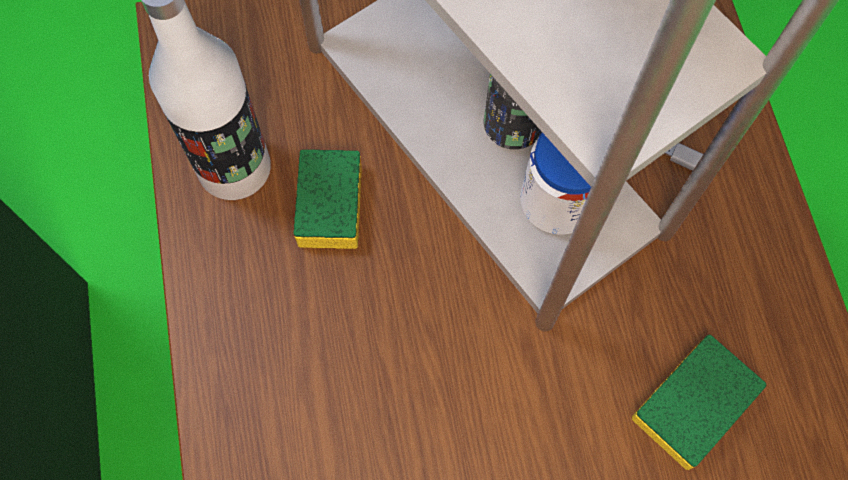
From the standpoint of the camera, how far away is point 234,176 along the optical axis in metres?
0.91

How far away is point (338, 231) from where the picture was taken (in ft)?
2.97

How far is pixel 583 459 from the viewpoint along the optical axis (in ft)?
2.83

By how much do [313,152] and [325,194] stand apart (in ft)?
0.16

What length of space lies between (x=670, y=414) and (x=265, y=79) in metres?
0.54

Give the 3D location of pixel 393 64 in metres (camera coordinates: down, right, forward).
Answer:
(-0.187, -0.032, 0.996)

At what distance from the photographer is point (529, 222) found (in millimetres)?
931

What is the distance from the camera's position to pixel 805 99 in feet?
6.41

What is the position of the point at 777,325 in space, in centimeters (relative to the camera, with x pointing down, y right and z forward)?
(8.3, 34.4, 91.1)

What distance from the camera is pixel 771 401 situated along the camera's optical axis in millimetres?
884

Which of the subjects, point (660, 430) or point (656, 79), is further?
point (660, 430)

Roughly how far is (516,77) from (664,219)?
0.33 m

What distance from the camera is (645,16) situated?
66.3 centimetres

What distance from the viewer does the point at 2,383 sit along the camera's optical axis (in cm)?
130.6

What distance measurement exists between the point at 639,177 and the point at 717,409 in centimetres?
25.1

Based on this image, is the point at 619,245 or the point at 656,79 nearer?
the point at 656,79
